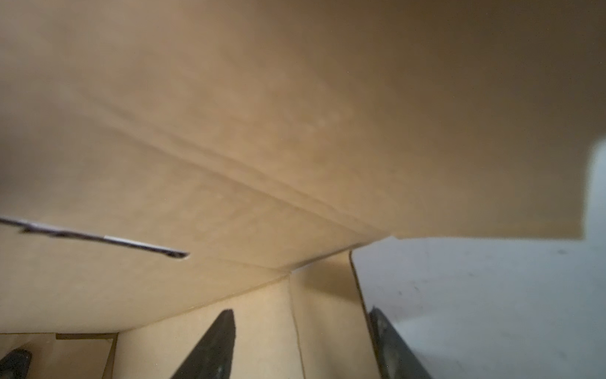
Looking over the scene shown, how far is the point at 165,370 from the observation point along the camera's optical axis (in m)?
0.217

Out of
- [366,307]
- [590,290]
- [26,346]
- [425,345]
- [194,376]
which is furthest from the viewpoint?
[26,346]

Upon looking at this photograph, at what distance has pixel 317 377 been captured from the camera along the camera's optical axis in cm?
13.3

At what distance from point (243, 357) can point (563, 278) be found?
6.80 inches

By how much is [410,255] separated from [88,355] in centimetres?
31.5

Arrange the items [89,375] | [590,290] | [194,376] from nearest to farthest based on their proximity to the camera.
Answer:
[194,376] < [590,290] < [89,375]

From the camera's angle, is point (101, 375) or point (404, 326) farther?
point (101, 375)

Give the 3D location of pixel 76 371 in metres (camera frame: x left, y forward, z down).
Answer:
(0.217, 0.242, 0.162)

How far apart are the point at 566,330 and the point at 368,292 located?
2.99 inches

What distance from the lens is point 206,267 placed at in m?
0.122

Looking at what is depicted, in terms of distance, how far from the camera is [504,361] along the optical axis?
9.9 centimetres

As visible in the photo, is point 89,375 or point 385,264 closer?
point 385,264

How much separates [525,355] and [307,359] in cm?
9.5

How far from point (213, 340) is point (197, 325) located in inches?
5.82

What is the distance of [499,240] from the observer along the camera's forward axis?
4.45 inches

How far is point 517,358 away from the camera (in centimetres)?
9.7

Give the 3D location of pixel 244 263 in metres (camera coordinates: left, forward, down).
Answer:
(0.029, 0.124, 0.034)

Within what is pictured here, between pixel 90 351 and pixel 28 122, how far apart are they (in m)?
0.309

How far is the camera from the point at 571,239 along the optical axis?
9.9 cm

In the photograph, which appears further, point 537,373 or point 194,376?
point 537,373

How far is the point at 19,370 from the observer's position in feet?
0.704

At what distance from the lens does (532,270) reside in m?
0.103

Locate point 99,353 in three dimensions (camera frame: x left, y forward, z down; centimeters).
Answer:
(20.6, 25.5, 15.4)
